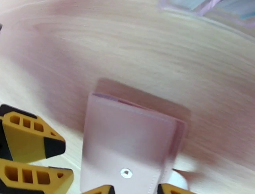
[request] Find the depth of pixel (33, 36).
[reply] 18.9 centimeters from the camera.
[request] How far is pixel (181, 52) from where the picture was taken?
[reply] The depth is 11.0 centimeters.
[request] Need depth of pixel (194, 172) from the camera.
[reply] About 11.2 centimeters.
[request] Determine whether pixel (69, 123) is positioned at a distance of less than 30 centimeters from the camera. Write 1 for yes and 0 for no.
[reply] 1
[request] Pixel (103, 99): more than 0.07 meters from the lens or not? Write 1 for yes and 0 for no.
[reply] 1
